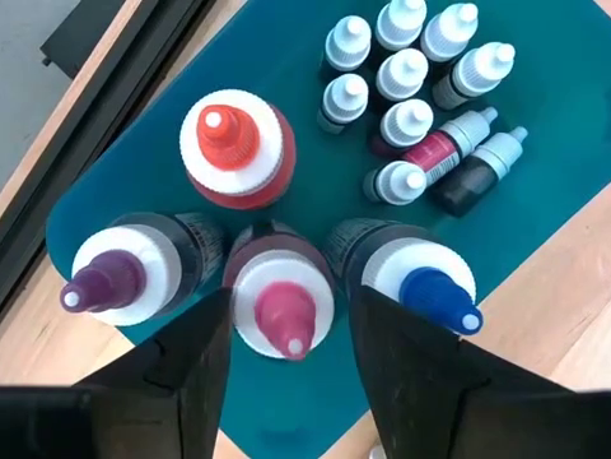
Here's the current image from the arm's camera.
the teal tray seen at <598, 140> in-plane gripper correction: Right by 110 mm, then up by 37 mm.
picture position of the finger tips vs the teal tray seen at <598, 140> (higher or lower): Lower.
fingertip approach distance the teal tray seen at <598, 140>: 51 mm.
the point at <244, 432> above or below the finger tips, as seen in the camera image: Below.
